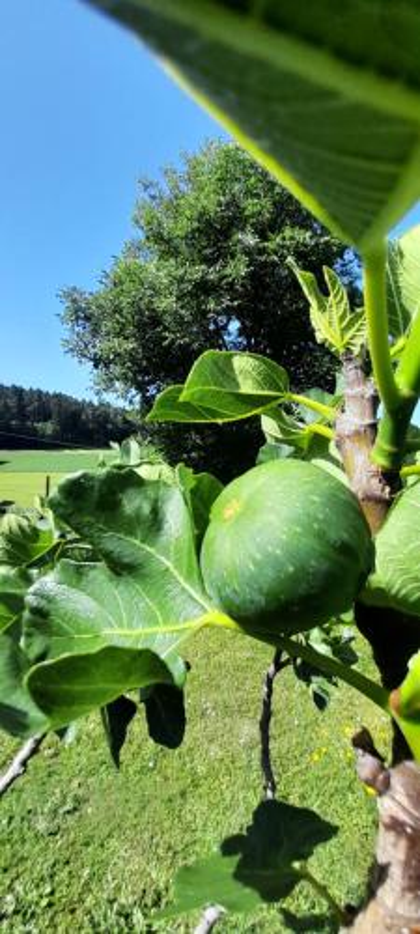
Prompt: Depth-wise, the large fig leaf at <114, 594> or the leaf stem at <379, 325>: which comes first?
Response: The leaf stem.

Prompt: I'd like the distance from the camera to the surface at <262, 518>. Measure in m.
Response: 0.333 m.

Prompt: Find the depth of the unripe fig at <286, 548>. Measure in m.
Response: 0.324 m.

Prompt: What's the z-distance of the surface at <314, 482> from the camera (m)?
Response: 0.331 m.

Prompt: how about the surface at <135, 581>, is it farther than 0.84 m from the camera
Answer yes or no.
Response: No.

